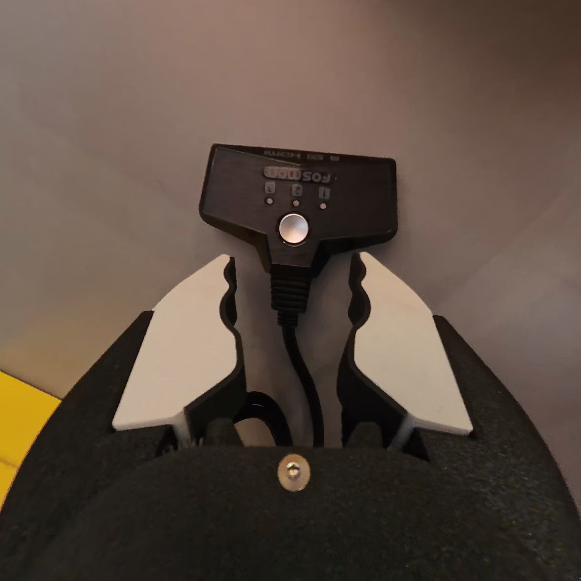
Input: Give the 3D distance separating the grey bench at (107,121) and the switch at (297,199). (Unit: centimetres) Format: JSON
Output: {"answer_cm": 11.4}
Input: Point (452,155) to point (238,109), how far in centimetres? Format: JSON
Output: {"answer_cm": 11.1}
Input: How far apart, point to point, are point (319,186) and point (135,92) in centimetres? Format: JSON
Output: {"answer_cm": 10.9}
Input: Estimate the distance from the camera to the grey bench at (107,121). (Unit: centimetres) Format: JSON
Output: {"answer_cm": 14.9}
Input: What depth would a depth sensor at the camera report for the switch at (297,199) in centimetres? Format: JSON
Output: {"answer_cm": 13.1}
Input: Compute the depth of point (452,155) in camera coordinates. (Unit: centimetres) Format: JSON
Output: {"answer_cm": 13.5}
